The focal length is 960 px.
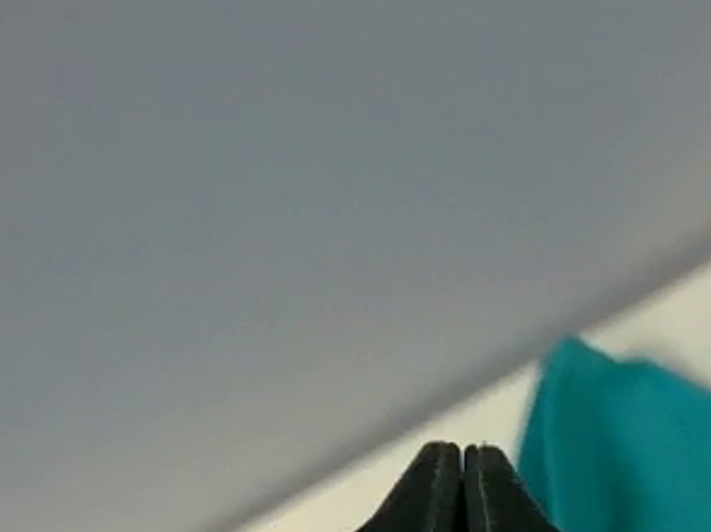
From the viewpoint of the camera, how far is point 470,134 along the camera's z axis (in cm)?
23.5

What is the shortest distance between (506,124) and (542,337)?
0.087m

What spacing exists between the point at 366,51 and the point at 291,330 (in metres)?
0.106

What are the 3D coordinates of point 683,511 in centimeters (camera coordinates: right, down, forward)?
(8.5, 6.4, 23.6)

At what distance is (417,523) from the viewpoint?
0.104m

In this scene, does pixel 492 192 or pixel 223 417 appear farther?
pixel 223 417

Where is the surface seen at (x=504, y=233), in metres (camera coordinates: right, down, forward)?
(0.042, -0.009, 0.267)

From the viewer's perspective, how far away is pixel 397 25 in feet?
0.674

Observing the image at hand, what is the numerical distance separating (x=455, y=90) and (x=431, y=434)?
0.130m

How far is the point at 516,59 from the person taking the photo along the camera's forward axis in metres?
0.217

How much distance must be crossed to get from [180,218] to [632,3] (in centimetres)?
12.0

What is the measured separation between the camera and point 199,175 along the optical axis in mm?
233

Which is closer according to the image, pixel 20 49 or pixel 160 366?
pixel 20 49

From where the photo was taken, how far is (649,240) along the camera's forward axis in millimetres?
276

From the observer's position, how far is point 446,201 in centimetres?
25.4

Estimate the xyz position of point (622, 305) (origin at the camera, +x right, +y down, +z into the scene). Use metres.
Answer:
(0.080, 0.012, 0.278)

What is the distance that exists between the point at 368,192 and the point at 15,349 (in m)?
0.112

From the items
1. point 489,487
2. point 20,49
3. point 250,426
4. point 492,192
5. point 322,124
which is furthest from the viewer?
point 250,426

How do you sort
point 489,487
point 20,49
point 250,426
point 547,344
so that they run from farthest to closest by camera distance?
1. point 250,426
2. point 547,344
3. point 20,49
4. point 489,487

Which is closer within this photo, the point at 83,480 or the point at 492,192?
the point at 492,192

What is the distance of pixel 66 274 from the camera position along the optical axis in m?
0.257

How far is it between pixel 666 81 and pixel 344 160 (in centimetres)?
8.1

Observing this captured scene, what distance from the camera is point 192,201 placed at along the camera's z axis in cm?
24.1
